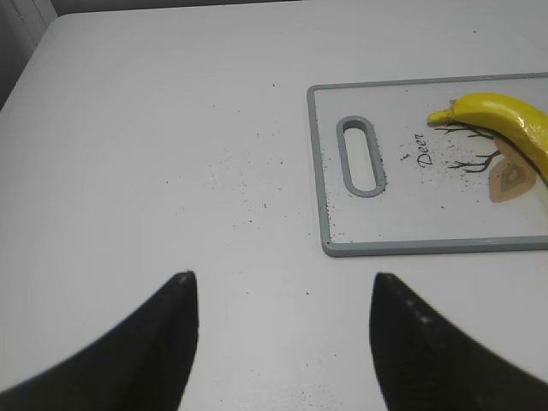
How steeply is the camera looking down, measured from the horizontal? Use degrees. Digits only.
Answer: 55
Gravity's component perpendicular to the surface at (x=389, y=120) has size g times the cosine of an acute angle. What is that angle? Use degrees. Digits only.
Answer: 0
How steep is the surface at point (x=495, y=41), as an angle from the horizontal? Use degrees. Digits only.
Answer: 0
